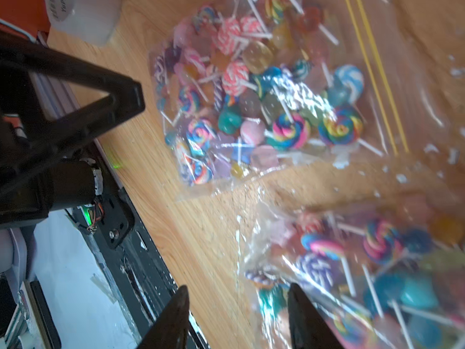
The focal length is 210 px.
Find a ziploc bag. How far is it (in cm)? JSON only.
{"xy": [288, 80], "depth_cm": 15.7}
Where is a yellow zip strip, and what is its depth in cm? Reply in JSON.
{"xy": [363, 13], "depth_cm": 14.1}
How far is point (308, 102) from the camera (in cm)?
15.1
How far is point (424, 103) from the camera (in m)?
0.129
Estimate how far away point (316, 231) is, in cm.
14.3
